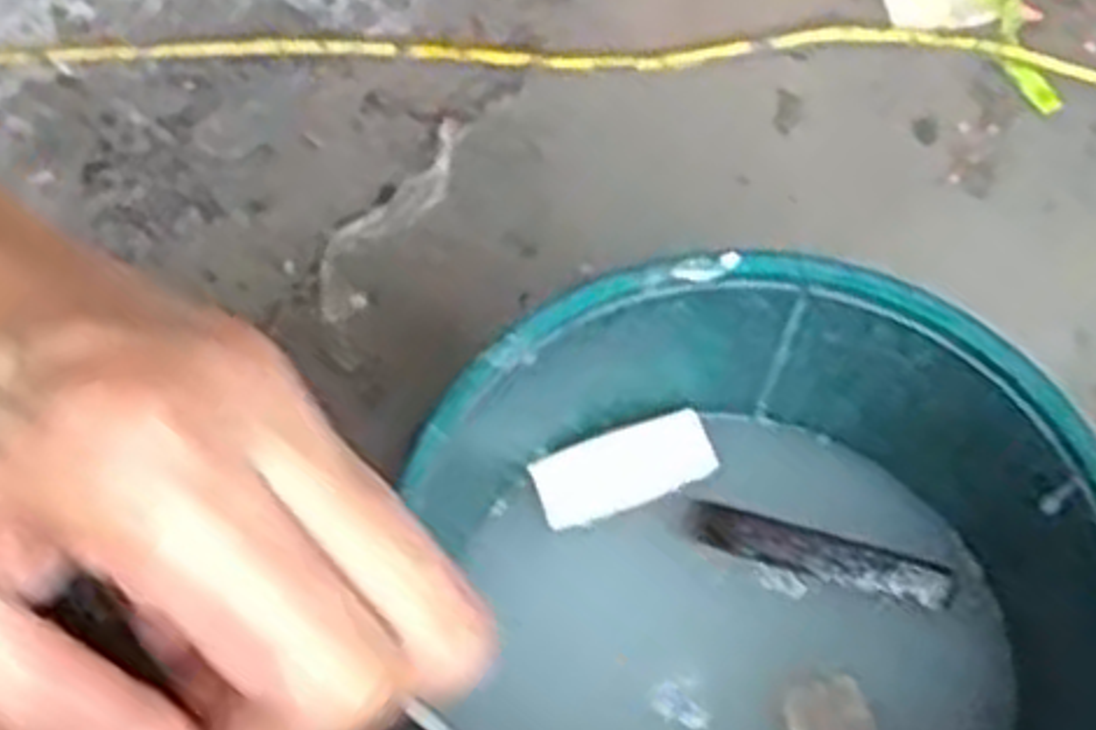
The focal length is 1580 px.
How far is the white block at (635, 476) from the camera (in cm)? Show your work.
Edges: (538, 500), (708, 437)
Physical span ≈ 8.9 cm
Span in the image = √((708 - 538)² + (500 - 437)²) = 181 px
Distance from the camera = focal length · physical span / span in the image = 1580 · 8.9 / 181 = 77.7 cm
